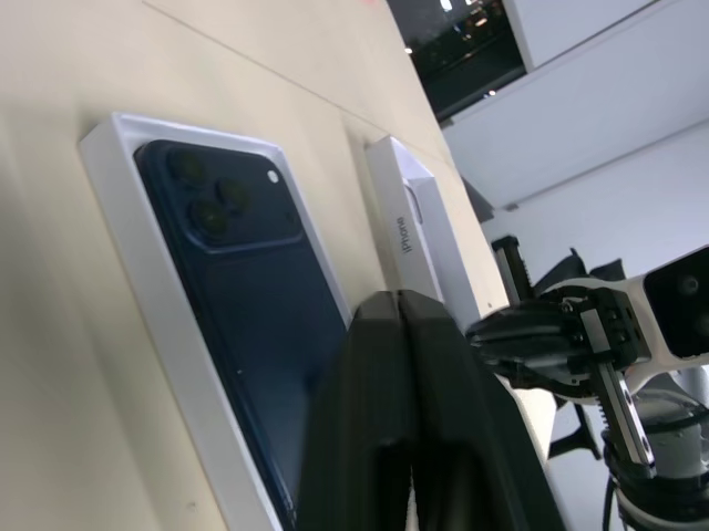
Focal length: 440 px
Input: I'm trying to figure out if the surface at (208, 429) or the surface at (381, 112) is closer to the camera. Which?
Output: The surface at (208, 429).
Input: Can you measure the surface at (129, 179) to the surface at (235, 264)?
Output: 45 millimeters.
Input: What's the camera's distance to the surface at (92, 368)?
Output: 126 millimeters.
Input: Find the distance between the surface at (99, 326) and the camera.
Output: 133 millimeters.
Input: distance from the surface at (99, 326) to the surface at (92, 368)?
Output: 13 millimeters.
